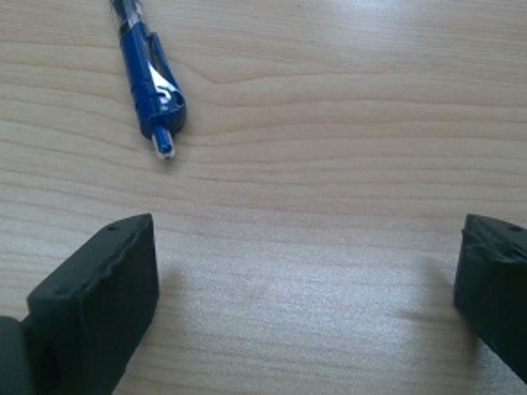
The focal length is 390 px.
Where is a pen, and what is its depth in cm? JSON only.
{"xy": [149, 84], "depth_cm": 12.9}
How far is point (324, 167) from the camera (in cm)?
12.3
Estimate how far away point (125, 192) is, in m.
0.119
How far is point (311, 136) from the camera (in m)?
0.129
